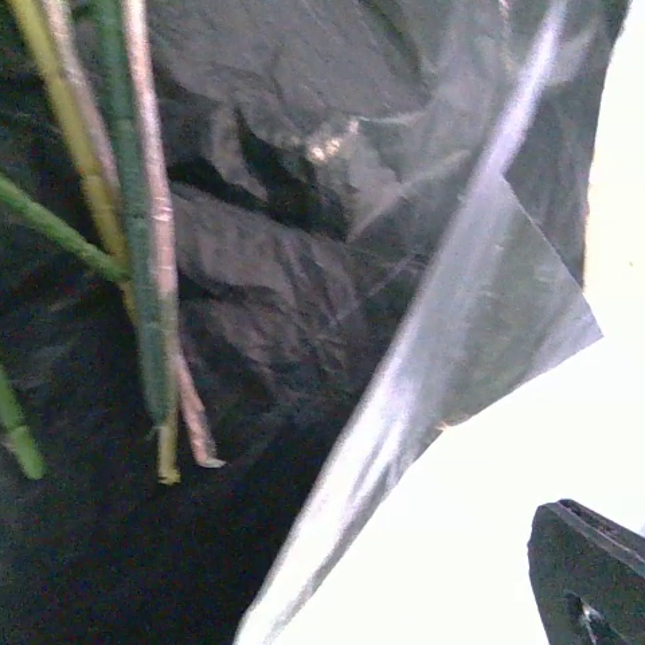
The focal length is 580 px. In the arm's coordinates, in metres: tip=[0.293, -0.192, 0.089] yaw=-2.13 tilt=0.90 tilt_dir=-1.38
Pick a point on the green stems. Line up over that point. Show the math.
Green stems: pixel (135, 242)
Spot straight below the gripper: (53, 481)
Offset right in the picture ≈ 0.016 m
Offset up in the picture ≈ 0.065 m
Picture right, in the arm's axes = (cos(yaw), sin(yaw)) = (cos(-2.13), sin(-2.13)) = (-0.531, -0.848)
Picture up, in the arm's axes = (-sin(yaw), cos(yaw)) = (0.848, -0.531)
Move = offset right × picture right + offset up × picture up = 0.016 × (-0.531, -0.848) + 0.065 × (0.848, -0.531) = (0.047, -0.048) m
Target = tip + move = (0.293, -0.192) + (0.047, -0.048) = (0.340, -0.240) m
Length of the move = √(0.047² + (-0.048)²) = 0.067 m
Already lined up (within 0.02 m)? 0.067 ≥ 0.02, so no
